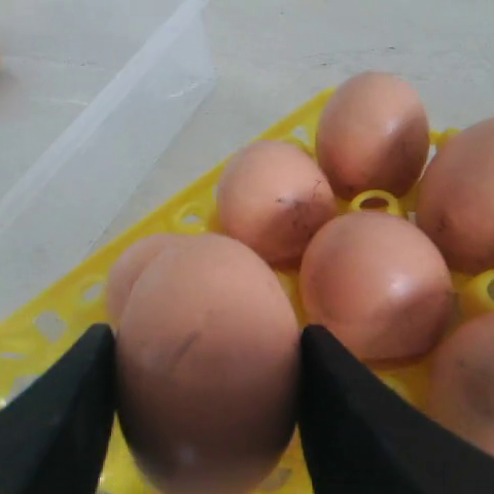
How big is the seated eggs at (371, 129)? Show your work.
Actual size ≈ 4.2 cm
Edges: (369, 72), (375, 188)
Size in the image = sqrt((375 - 369)^2 + (188 - 72)^2) = 116 px
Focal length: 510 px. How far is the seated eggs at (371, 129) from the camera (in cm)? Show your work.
Distance = focal length * actual size / size in the image = 510 * 4.2 / 116 = 18.5 cm
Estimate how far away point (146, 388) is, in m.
0.09
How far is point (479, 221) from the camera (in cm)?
15.1
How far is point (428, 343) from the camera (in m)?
0.14
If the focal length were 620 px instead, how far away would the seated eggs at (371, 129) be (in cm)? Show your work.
Distance = focal length * actual size / size in the image = 620 * 4.2 / 116 = 22.4 cm
